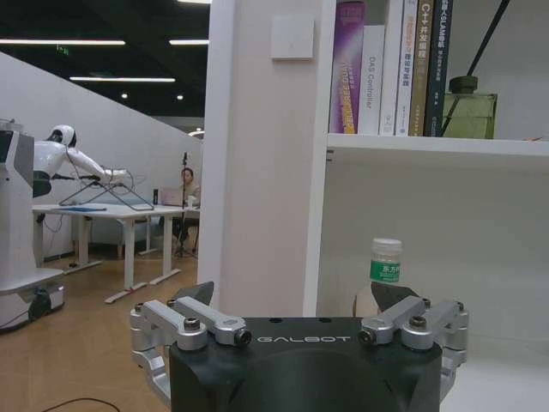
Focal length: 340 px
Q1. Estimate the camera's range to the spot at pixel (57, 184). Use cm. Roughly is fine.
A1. 366

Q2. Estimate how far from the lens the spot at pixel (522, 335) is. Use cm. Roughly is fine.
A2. 65

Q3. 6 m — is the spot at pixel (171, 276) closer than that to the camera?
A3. Yes

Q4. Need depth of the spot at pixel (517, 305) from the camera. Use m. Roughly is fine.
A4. 0.65

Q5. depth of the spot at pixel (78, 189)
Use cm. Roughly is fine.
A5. 395

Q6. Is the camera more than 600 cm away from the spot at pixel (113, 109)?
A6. No

